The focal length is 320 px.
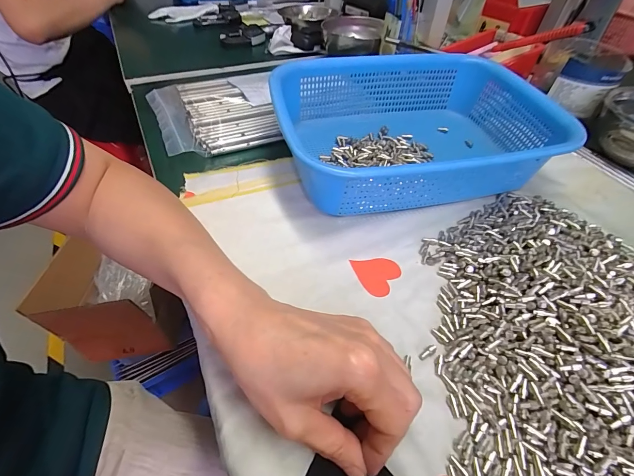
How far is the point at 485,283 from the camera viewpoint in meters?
0.253

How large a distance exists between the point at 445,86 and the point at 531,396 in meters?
0.370

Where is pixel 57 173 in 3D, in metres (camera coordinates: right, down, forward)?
(-0.179, -0.045, 0.221)

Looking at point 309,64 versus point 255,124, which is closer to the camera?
point 309,64

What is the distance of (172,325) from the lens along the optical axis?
74.9 cm

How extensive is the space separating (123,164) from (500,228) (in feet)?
1.124

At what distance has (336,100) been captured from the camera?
403 millimetres

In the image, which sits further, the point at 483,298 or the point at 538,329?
the point at 483,298

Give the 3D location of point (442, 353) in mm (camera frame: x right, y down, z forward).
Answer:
(86, 79, 220)

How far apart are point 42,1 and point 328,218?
2.586ft

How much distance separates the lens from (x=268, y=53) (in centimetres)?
59.7

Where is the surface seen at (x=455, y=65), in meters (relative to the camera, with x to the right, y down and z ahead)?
(0.173, -0.216, 0.401)

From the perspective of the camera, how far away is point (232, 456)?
0.178m

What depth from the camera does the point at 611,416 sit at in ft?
0.616

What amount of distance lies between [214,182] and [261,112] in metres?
0.128

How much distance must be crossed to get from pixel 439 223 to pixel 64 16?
85.7cm

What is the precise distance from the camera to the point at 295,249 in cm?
27.8

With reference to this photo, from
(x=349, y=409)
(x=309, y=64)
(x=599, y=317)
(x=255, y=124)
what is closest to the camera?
(x=349, y=409)

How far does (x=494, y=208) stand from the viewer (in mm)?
323

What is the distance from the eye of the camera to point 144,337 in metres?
0.690

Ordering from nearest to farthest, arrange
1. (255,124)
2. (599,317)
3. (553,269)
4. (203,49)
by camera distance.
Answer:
(599,317) < (553,269) < (255,124) < (203,49)

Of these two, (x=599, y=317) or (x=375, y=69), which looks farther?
(x=375, y=69)

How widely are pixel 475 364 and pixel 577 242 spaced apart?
0.484 ft
